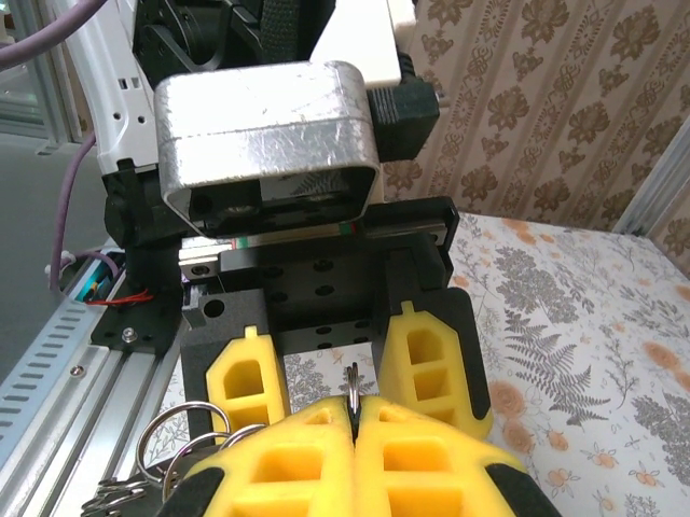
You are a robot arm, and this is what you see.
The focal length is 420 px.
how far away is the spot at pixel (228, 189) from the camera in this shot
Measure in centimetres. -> Approx. 8.0 cm
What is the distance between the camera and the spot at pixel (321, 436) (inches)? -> Approx. 2.8 in
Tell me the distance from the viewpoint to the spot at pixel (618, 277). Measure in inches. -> Approx. 24.4 in
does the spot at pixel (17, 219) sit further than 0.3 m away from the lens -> Yes
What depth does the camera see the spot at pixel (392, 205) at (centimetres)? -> Approx. 14.7 cm
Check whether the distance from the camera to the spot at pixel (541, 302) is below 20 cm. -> No
